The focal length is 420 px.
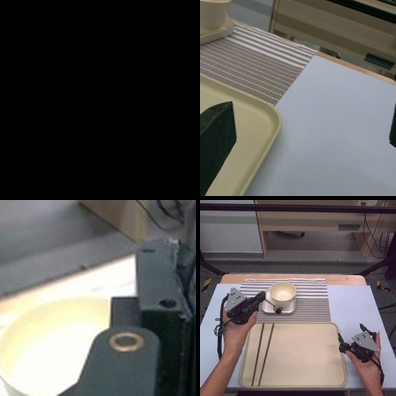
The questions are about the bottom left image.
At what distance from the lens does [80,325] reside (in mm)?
377

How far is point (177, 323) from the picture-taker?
82 millimetres

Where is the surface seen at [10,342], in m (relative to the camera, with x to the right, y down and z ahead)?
(-0.068, 0.034, 0.345)

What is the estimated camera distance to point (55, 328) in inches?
14.65

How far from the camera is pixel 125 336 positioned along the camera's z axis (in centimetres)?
7.5

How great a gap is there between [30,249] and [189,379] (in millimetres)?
1772

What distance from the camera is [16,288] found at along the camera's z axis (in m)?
1.585

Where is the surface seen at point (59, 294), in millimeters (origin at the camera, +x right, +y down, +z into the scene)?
(-46, -6, 514)

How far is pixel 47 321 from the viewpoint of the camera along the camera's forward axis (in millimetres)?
368

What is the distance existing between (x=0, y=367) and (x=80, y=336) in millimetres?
85

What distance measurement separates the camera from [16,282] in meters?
1.617

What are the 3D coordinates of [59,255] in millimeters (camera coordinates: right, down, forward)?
(-159, -181, 1769)

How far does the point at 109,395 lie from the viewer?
61 mm

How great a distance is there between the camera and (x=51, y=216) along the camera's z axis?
2.080 metres
